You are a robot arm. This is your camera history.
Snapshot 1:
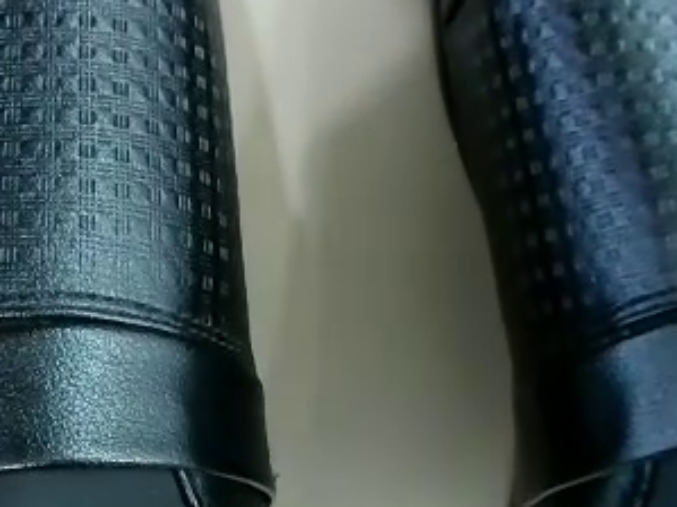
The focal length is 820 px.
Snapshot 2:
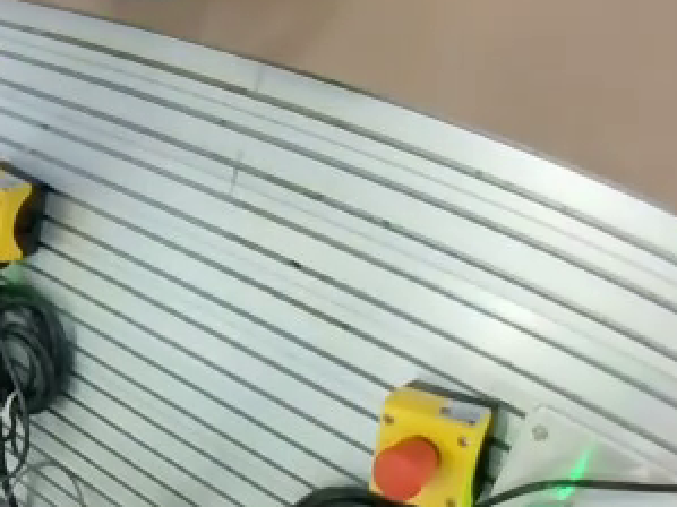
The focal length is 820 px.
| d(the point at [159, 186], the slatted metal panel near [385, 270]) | 22.6cm. |
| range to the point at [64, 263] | 79.9cm. |
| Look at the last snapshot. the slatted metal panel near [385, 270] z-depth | 63.4cm. |
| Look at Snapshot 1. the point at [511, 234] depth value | 16.2cm. |
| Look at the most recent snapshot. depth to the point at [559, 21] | 40.8cm. |
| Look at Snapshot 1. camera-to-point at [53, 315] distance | 11.8cm. |
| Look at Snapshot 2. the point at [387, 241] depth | 62.9cm. |
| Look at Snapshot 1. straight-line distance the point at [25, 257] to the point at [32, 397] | 2.2cm. |
